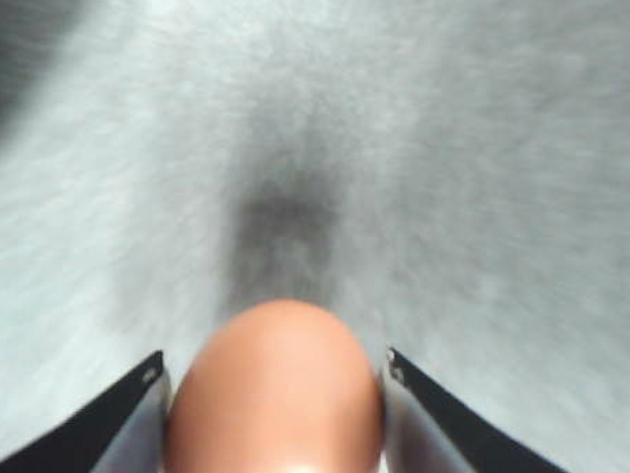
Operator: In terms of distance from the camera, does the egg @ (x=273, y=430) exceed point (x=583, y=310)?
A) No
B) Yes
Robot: A
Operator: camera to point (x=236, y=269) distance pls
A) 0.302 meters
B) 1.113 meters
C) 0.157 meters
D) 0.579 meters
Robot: C
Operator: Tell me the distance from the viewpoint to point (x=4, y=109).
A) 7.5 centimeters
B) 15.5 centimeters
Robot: B
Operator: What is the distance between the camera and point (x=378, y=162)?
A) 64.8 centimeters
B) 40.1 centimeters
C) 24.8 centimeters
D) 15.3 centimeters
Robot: D
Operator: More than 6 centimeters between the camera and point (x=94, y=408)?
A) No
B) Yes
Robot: B
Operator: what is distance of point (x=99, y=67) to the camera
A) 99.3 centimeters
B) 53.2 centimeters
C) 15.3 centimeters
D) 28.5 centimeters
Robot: C
